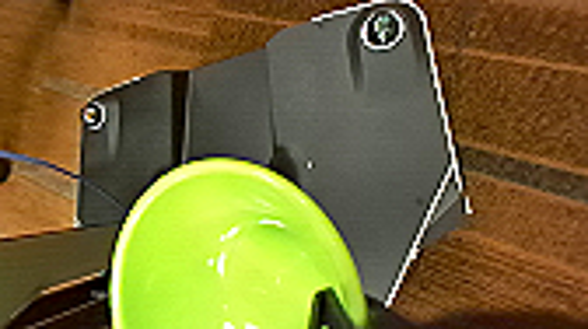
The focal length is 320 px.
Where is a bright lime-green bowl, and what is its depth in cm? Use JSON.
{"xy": [232, 250], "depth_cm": 16.3}
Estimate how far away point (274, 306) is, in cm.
15.5
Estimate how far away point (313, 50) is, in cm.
45.7
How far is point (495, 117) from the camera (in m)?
0.622
